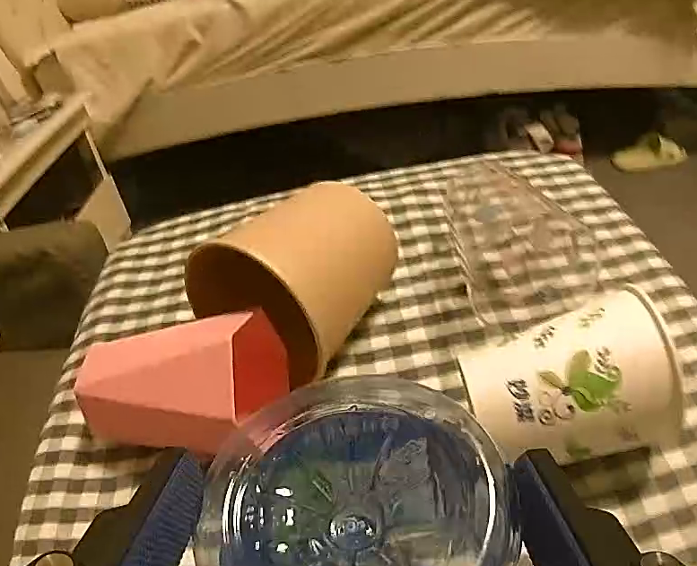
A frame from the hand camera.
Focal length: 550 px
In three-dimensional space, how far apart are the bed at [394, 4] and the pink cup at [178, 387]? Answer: 117.2 centimetres
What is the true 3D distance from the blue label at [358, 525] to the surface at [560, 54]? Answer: 134.8 centimetres
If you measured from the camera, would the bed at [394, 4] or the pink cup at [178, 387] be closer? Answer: the pink cup
